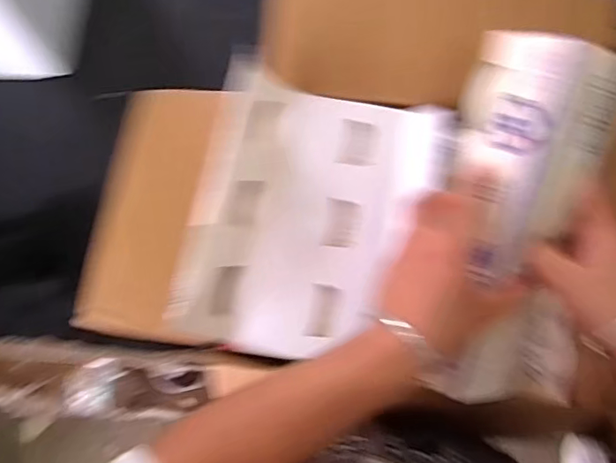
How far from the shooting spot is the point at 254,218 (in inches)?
20.40

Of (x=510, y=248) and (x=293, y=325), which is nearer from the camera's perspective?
(x=510, y=248)

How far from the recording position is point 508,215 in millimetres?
379

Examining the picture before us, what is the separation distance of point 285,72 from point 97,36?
0.348 m

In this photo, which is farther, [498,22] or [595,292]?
[498,22]

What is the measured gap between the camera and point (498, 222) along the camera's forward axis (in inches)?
15.05

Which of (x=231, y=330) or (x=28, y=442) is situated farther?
(x=28, y=442)

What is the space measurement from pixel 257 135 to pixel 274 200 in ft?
0.231

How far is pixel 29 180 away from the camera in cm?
69.0

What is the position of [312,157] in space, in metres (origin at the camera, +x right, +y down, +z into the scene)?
(0.005, -0.077, 0.542)

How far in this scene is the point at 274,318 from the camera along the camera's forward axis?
1.629ft

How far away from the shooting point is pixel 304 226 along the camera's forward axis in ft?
1.702

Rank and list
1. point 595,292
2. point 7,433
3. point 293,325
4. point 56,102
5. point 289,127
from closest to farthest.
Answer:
point 595,292, point 293,325, point 289,127, point 56,102, point 7,433

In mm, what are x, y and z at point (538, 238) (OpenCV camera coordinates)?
(177, 5, 398)

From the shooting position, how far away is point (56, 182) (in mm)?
707

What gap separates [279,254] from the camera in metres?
0.509

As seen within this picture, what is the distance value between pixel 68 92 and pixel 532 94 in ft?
2.030

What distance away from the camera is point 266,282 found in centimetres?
50.4

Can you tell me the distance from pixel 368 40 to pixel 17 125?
46.5 centimetres

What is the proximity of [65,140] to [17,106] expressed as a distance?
72 millimetres

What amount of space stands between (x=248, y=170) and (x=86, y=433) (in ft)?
3.895

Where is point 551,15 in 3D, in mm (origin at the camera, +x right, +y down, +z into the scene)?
(277, -246, 592)

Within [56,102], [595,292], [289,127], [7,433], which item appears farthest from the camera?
[7,433]
